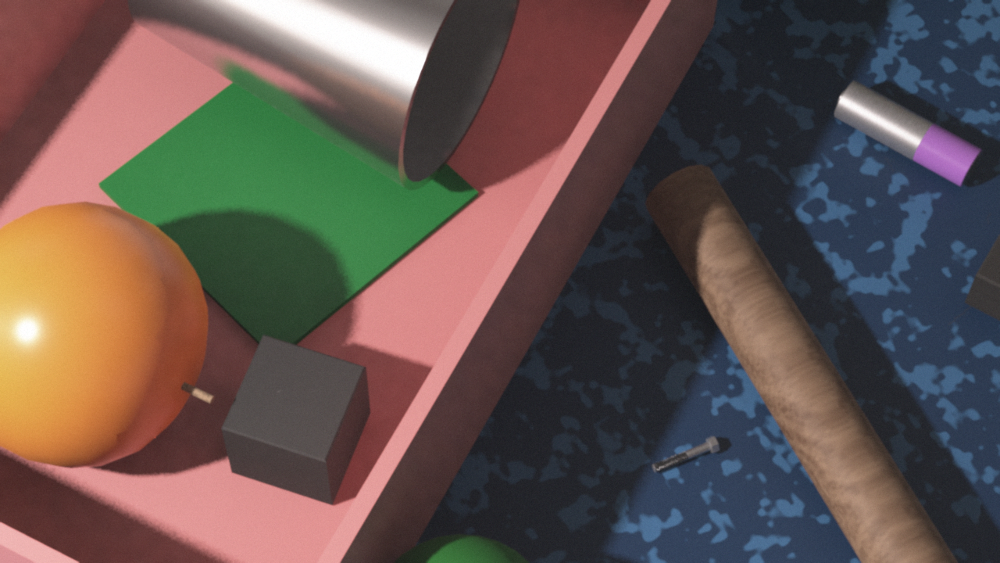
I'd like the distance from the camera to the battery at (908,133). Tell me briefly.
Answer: The battery at (908,133) sits about 0.752 meters away.
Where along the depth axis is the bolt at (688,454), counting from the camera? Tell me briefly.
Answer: About 0.704 meters.
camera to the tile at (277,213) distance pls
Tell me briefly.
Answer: That's 0.743 meters.
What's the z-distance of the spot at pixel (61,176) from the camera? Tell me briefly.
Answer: 0.752 meters, roughly.
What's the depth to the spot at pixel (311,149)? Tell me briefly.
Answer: It's roughly 0.755 meters from the lens.
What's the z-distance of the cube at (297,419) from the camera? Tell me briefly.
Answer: Estimated at 0.672 meters.
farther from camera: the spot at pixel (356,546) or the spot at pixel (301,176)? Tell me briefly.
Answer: I think the spot at pixel (301,176).
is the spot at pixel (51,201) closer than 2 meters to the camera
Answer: Yes
